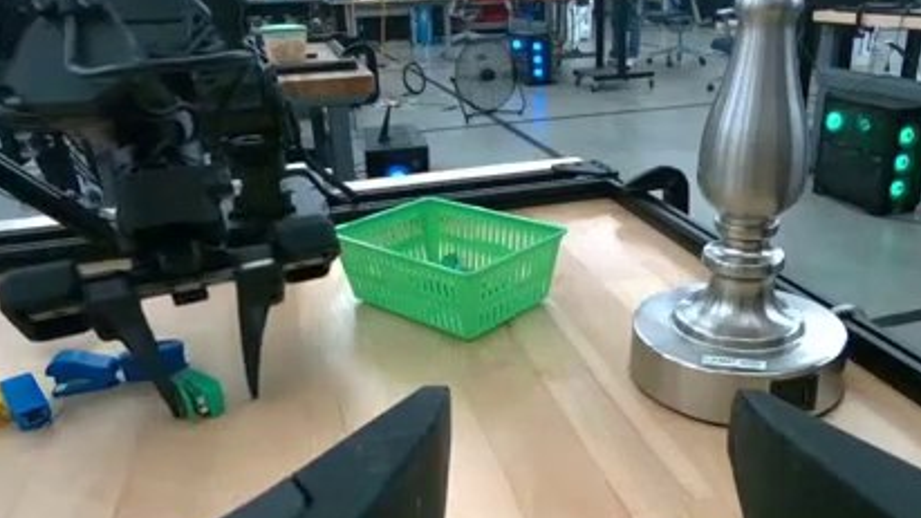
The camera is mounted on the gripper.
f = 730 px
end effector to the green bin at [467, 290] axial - 35.6 centimetres
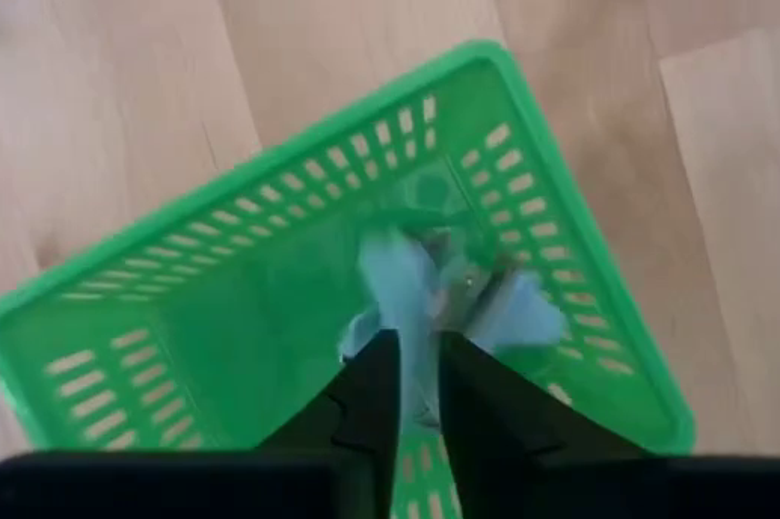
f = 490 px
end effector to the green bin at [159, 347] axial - 5.9 centimetres
